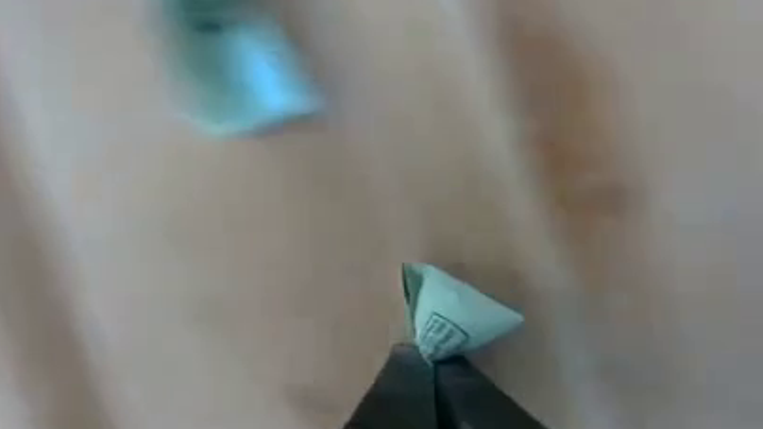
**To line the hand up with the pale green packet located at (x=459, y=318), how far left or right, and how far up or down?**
Approximately 0.3 centimetres to the right and 1.5 centimetres up.

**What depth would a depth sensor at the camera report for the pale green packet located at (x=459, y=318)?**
It's about 9.9 centimetres away.

